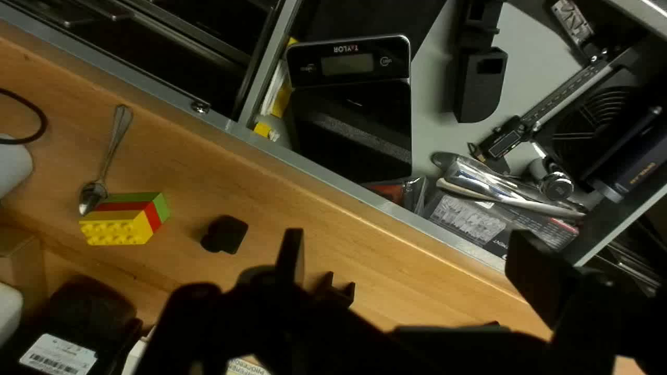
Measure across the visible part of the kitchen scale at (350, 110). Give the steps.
Physical span ≈ 15.5 cm
Opposite edges: (289, 109), (410, 108)
Span in the image = √((410 − 289)² + (109 − 108)²) = 121 px
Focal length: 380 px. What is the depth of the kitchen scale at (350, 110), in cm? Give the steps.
Depth = focal length × physical span / span in the image = 380 × 15.5 / 121 = 48.7 cm
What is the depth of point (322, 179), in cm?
45.8
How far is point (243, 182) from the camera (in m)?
0.42
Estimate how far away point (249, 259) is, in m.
0.47
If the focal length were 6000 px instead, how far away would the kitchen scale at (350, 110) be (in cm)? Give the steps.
Depth = focal length × physical span / span in the image = 6000 × 15.5 / 121 = 768.6 cm
